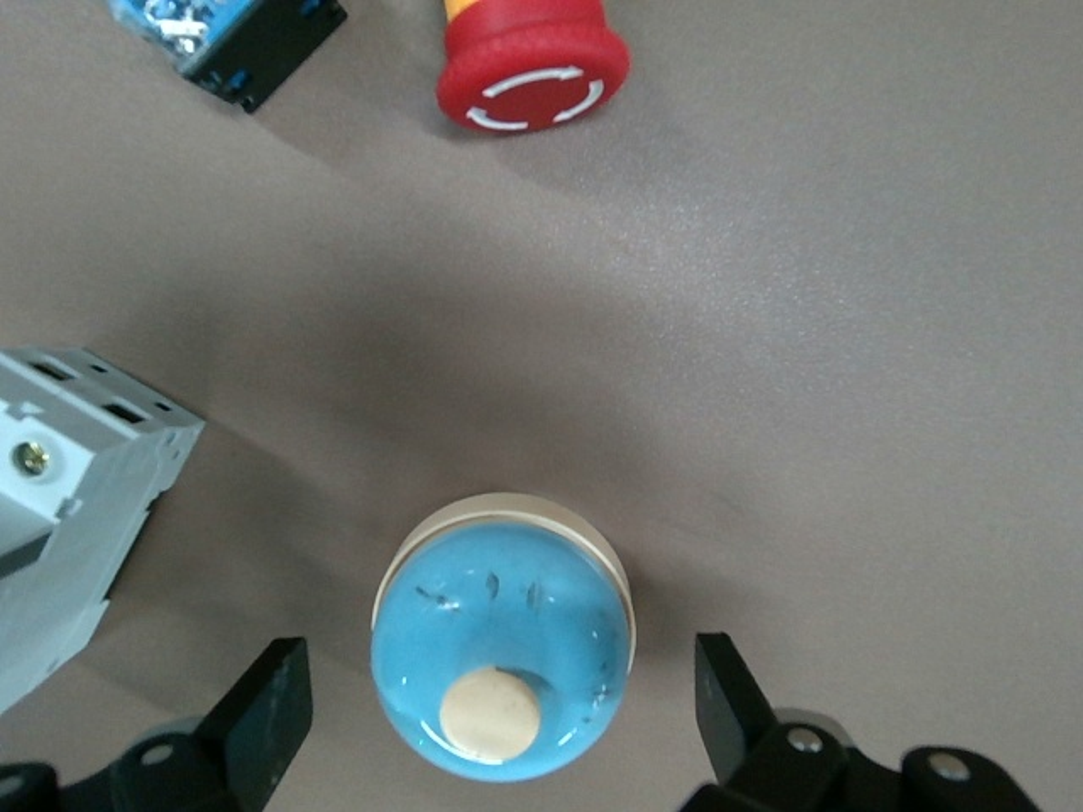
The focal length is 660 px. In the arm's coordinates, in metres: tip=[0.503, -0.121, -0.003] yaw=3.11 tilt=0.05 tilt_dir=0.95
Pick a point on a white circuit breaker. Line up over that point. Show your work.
White circuit breaker: at (95, 444)
Where the gripper would land: (502, 646)
Offset right in the picture ≈ -0.074 m
Offset up in the picture ≈ 0.060 m
Picture right, in the arm's axes = (cos(yaw), sin(yaw)) = (cos(3.11), sin(3.11)) = (-1.000, 0.032)
Picture up, in the arm's axes = (-sin(yaw), cos(yaw)) = (-0.032, -1.000)
Move = offset right × picture right + offset up × picture up = -0.074 × (-1.000, 0.032) + 0.060 × (-0.032, -1.000) = (0.072, -0.062) m
Target = tip + move = (0.503, -0.121) + (0.072, -0.062) = (0.575, -0.183) m
Length of the move = √(0.072² + (-0.062)²) = 0.095 m
Lined up already (within 0.02 m)? 0.095 ≥ 0.02, so no
